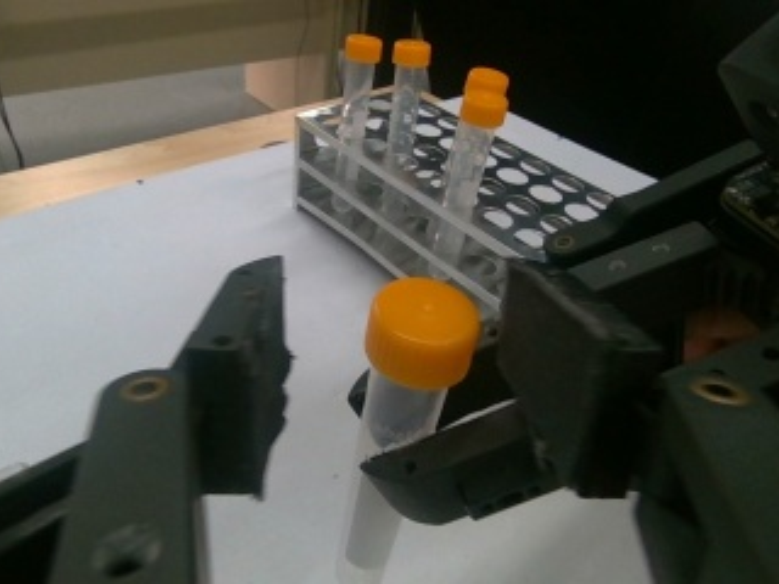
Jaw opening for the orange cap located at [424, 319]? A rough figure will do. 0.02 m
